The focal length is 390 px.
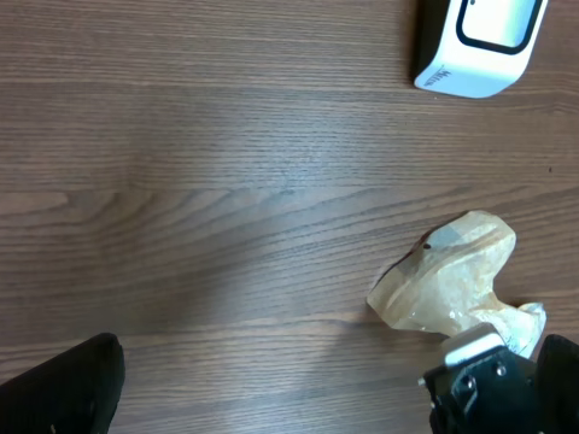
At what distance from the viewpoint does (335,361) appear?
0.38 m

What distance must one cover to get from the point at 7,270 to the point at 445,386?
344 mm

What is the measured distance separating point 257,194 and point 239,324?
4.73 inches

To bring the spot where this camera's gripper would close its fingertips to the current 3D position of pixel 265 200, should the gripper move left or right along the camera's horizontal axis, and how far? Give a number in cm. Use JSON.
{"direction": "left", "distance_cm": 2.8}

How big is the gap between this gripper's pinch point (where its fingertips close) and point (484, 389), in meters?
0.19

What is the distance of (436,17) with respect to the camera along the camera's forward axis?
335 mm

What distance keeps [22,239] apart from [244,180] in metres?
0.18

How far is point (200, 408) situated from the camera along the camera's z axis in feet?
1.19

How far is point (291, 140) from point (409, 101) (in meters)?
0.12

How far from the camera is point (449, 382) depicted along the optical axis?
239mm

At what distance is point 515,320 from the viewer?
1.214 feet

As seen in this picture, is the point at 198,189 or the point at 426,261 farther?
the point at 426,261

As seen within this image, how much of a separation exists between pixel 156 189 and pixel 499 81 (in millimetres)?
321

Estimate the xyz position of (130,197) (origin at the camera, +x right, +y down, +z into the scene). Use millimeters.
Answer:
(-133, -17, 344)

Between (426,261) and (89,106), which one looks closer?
(89,106)

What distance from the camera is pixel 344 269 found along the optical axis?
37.6 centimetres

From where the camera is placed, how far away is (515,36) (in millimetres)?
317

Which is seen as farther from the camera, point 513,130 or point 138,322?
point 513,130

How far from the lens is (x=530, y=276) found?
408 millimetres

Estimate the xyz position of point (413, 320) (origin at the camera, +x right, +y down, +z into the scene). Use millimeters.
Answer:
(124, 103, 382)

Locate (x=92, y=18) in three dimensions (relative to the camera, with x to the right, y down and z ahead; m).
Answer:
(-0.160, -0.162, 0.333)

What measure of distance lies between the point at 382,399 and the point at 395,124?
277 mm

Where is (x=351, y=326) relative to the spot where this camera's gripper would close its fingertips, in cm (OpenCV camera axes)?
(5.4, 7.3, 28.5)

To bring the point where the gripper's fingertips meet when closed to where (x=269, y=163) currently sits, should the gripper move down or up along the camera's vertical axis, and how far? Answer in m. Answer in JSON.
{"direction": "up", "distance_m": 0.083}

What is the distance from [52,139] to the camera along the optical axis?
0.33m
